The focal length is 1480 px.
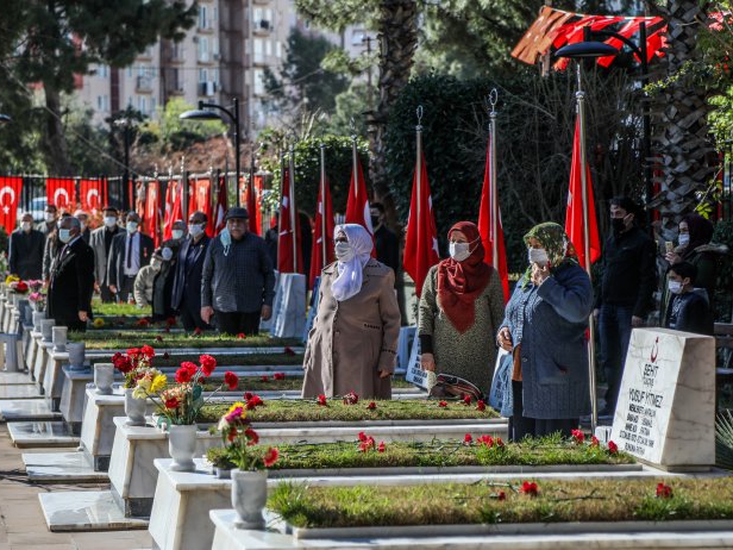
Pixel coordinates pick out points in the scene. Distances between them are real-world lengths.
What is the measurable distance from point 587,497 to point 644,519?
1.07 ft

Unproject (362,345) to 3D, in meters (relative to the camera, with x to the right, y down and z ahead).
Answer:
(-0.03, 0.52, 10.81)

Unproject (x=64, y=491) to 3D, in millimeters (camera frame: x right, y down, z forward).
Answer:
(-2294, 1642, 11322)

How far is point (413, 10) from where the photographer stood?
2301cm

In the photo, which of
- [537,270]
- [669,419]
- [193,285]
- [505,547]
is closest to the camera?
[505,547]

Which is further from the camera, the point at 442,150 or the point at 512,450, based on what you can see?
the point at 442,150

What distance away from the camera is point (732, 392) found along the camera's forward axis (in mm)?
15274

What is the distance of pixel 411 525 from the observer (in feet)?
21.3

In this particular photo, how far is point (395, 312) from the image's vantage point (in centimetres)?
1081

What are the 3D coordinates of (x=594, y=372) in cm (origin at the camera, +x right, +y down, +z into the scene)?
(147, 63, 954)

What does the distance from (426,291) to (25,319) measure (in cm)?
1128

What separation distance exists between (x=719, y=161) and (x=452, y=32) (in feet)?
45.4

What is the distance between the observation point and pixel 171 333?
18.7m

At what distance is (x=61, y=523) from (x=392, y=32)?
14.4m

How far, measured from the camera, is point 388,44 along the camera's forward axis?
75.8 ft

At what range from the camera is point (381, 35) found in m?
23.2

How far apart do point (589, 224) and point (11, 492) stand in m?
4.81

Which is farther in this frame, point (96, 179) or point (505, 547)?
point (96, 179)

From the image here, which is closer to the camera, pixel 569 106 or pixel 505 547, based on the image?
pixel 505 547

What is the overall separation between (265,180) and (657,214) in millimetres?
20154

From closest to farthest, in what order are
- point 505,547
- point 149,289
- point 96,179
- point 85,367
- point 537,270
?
point 505,547 → point 537,270 → point 85,367 → point 149,289 → point 96,179

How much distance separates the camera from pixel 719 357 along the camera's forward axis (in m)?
15.5

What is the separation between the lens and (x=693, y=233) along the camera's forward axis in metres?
13.8
